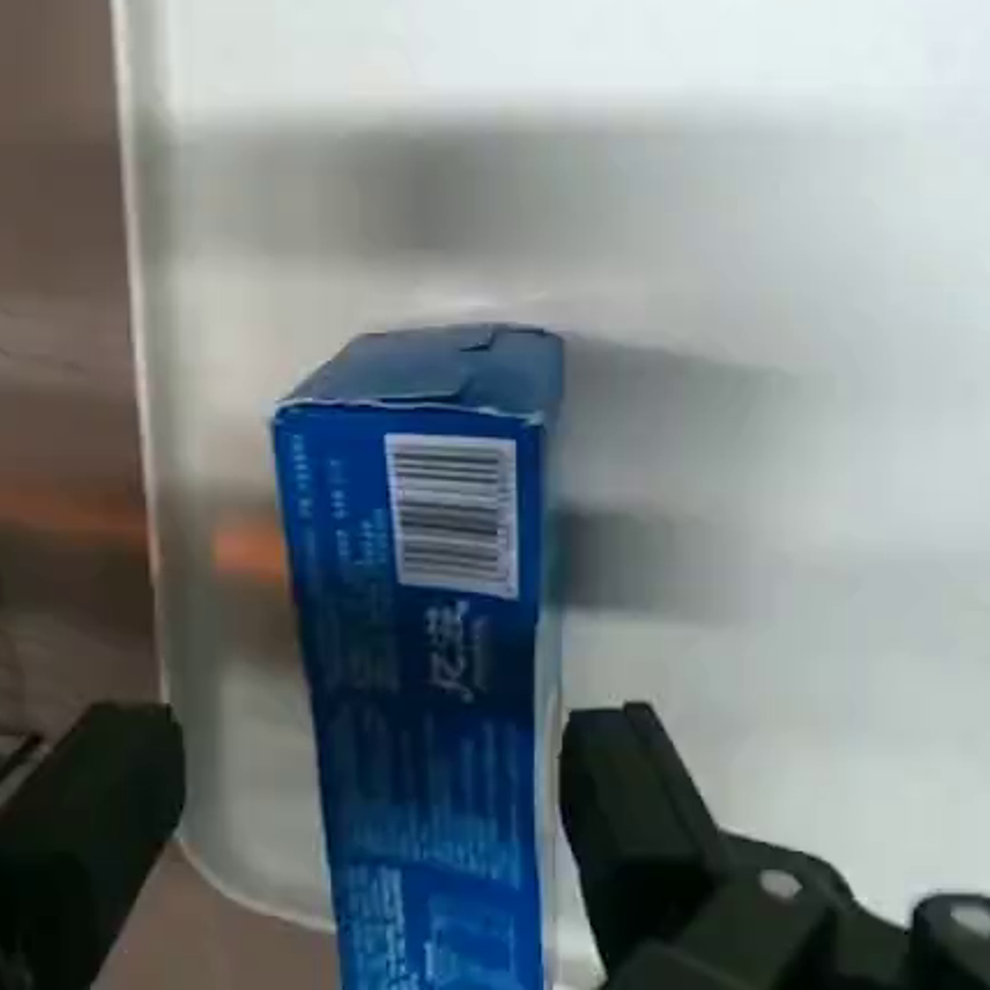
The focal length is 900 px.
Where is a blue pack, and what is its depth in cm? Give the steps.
Position in the image: (429, 614)
Edges: (304, 656), (540, 656)
Apparent size = 540 - 304 = 236 px
Real size ≈ 5.2 cm
Distance = focal length · real size / apparent size = 900 · 5.2 / 236 = 19.8 cm
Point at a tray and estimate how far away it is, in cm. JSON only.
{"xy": [792, 158], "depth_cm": 18.9}
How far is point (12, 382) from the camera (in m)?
0.262
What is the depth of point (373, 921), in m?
0.221
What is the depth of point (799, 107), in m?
0.185
